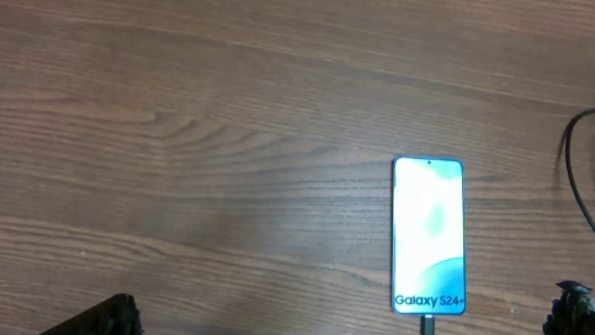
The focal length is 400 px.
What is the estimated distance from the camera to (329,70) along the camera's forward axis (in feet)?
1.41

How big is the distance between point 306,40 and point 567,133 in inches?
12.29

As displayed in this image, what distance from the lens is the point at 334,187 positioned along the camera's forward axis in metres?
0.41

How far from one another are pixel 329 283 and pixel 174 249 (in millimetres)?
152

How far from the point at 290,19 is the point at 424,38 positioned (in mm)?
151

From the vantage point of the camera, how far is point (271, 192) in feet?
1.32

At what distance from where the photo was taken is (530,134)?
16.75 inches

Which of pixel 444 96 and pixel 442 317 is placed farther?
pixel 444 96

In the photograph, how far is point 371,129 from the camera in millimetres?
419

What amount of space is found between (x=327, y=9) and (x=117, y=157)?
0.873ft

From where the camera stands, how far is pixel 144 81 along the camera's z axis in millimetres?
418

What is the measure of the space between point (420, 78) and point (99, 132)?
0.33 metres

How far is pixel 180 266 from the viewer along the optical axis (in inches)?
15.21

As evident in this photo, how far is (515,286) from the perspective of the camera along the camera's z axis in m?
0.40

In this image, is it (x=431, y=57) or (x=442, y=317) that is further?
(x=431, y=57)

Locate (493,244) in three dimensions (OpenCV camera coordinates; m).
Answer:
(0.206, 0.081, 0.401)

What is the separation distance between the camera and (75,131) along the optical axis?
0.41m

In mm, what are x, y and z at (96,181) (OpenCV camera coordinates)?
(-190, 14, 398)

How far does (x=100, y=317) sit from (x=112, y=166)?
34.9 centimetres

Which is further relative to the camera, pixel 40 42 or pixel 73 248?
pixel 40 42

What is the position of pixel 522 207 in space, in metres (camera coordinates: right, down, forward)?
(0.243, 0.043, 0.410)
